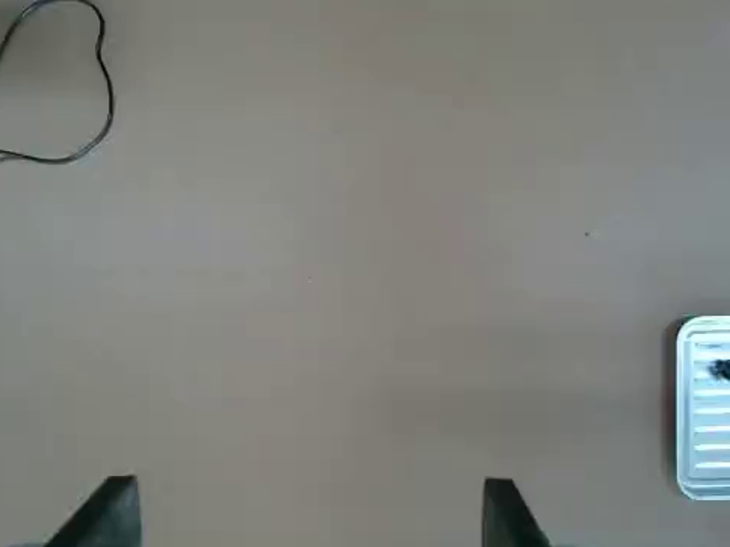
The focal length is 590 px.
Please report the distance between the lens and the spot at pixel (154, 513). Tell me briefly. The spot at pixel (154, 513) lies at roughly 616 mm from the camera.
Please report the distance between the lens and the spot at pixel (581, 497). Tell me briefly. The spot at pixel (581, 497) lies at roughly 636 mm from the camera.
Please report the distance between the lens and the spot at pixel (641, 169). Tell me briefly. The spot at pixel (641, 169) lies at roughly 644 mm from the camera.
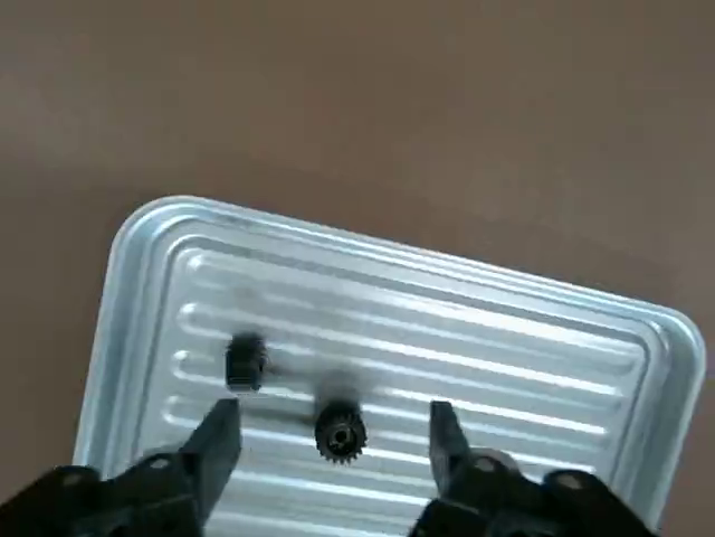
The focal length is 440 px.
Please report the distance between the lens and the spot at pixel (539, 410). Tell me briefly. The spot at pixel (539, 410) lies at roughly 199 mm from the camera.
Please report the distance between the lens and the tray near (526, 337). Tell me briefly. The tray near (526, 337) lies at roughly 194 mm from the camera.
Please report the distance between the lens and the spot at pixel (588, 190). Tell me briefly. The spot at pixel (588, 190) lies at roughly 193 mm from the camera.
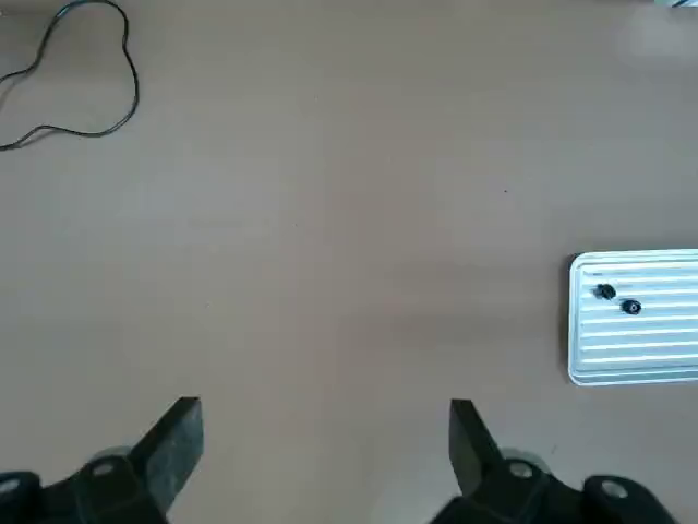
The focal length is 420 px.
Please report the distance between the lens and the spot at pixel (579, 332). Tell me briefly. The spot at pixel (579, 332) lies at roughly 623 mm from the camera.
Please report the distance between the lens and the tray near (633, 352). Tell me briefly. The tray near (633, 352) lies at roughly 632 mm from the camera.
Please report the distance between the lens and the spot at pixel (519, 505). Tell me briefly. The spot at pixel (519, 505) lies at roughly 82 mm from the camera.
